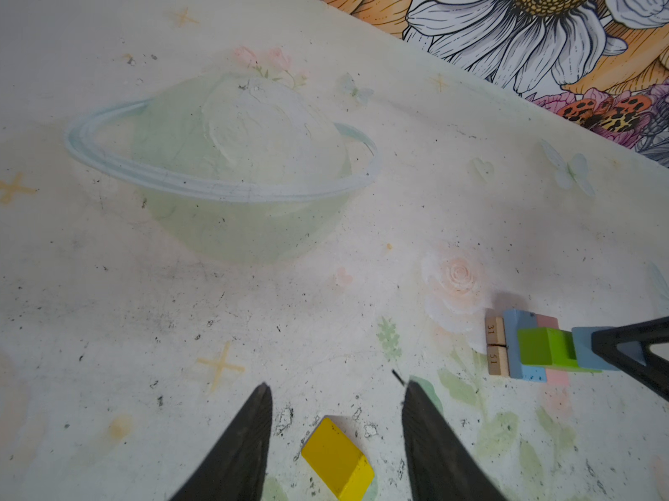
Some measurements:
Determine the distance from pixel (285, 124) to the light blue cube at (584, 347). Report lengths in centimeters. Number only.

32.4

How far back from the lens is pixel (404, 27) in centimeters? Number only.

40.0

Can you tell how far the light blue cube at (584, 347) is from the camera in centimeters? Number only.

22.4

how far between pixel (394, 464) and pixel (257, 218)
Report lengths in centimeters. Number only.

21.9

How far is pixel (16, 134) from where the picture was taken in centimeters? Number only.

21.0

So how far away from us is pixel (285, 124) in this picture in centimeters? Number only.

29.0

